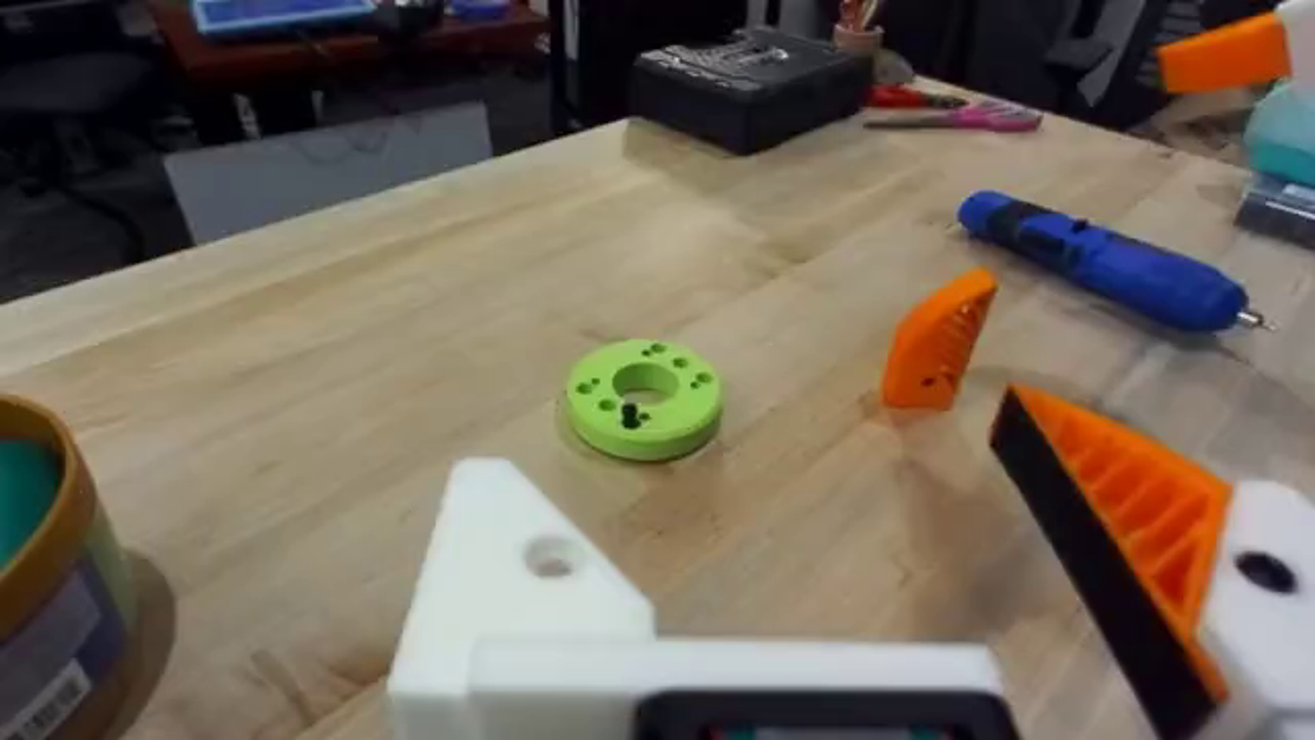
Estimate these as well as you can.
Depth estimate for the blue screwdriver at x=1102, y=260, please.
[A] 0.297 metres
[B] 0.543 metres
[B]
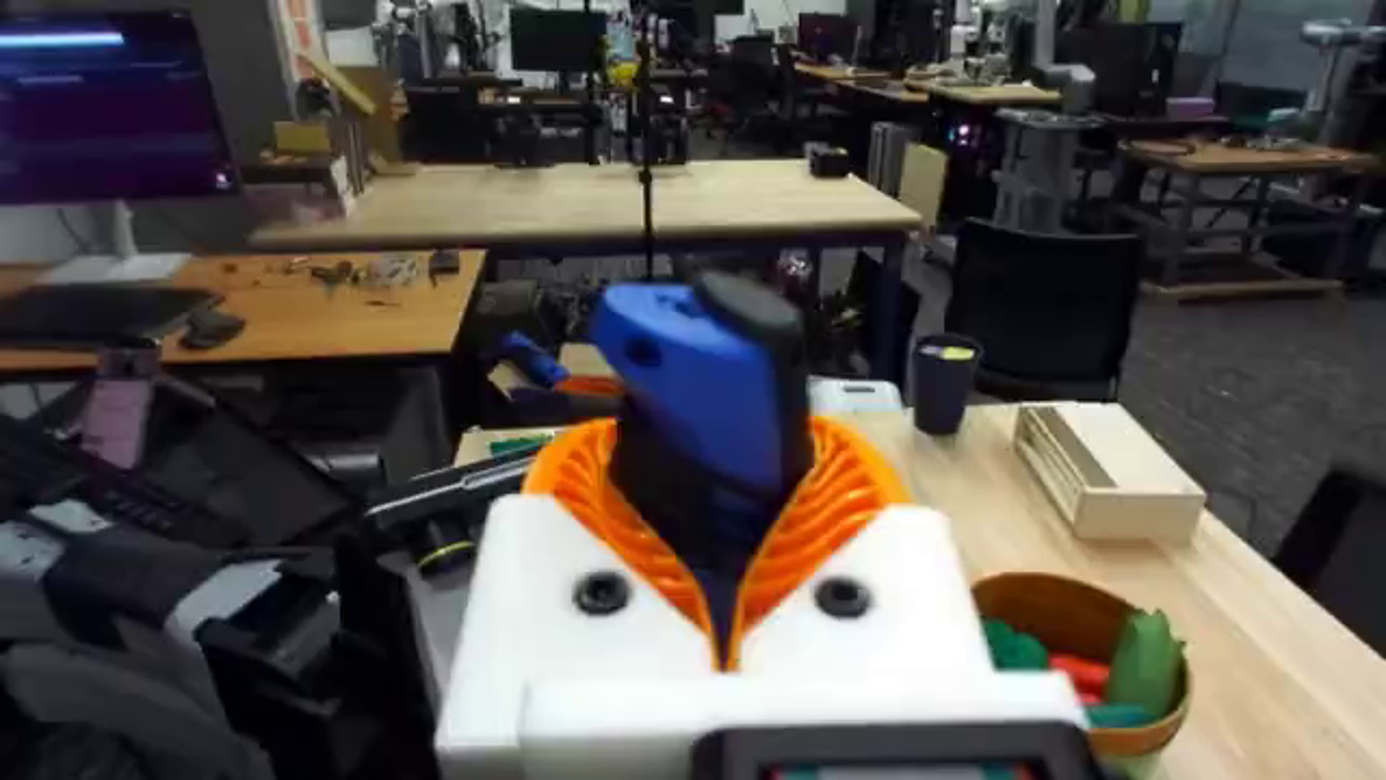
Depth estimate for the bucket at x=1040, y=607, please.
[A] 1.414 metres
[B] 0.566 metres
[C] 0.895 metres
[B]
